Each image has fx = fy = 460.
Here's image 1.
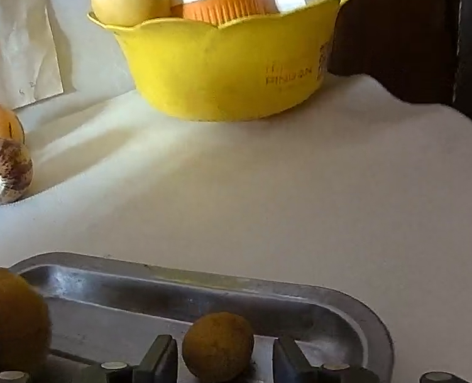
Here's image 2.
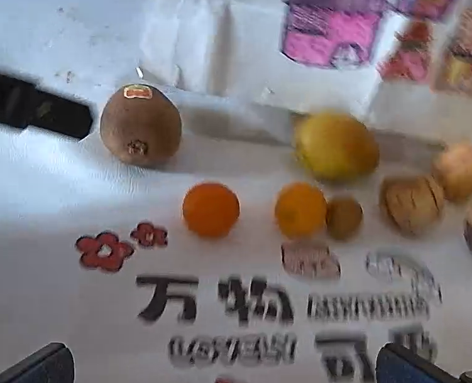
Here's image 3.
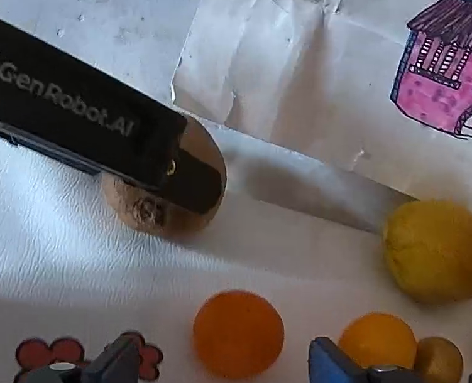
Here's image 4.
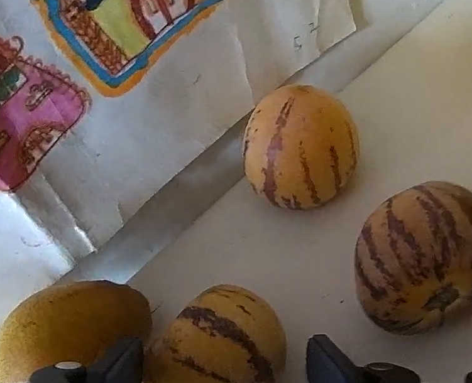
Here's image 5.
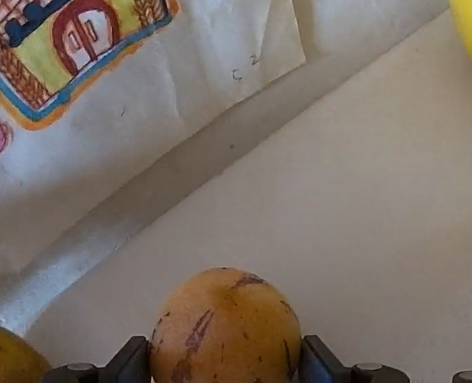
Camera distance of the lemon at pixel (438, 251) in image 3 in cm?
20.8 centimetres

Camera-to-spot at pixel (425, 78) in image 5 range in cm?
23.7 centimetres

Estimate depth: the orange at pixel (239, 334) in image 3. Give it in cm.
16.1 centimetres

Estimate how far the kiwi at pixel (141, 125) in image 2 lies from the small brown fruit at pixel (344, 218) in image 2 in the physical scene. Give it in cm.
14.2 centimetres

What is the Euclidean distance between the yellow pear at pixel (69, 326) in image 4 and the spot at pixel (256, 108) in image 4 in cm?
11.5 centimetres

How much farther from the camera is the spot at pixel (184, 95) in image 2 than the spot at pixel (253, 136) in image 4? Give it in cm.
15.8 centimetres

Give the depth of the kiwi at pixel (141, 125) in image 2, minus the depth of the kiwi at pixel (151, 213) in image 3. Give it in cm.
10.2 centimetres

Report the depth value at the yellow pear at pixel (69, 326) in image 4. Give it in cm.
15.7 centimetres

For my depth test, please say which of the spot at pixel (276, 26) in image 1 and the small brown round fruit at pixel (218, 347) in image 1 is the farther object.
the spot at pixel (276, 26) in image 1

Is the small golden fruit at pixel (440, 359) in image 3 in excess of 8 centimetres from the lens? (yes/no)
yes

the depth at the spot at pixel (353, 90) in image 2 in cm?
35.7 centimetres

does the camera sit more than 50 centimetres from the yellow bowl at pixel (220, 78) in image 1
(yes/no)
no

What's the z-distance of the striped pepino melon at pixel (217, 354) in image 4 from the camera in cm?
12.2 centimetres

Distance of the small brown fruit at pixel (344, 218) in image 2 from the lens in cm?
30.0 centimetres

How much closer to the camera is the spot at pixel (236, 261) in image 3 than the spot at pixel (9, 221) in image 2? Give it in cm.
3.3 centimetres

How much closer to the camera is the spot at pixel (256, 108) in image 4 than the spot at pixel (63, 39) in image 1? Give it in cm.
21.8 centimetres

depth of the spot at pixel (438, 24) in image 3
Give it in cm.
19.6 centimetres

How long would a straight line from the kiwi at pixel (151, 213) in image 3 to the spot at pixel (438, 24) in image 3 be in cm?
15.6 centimetres

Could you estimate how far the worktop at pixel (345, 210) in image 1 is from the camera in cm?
26.9 centimetres

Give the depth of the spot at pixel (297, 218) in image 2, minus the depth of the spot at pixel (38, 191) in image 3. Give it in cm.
7.5 centimetres

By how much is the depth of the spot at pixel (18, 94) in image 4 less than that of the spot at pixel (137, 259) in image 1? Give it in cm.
9.9 centimetres

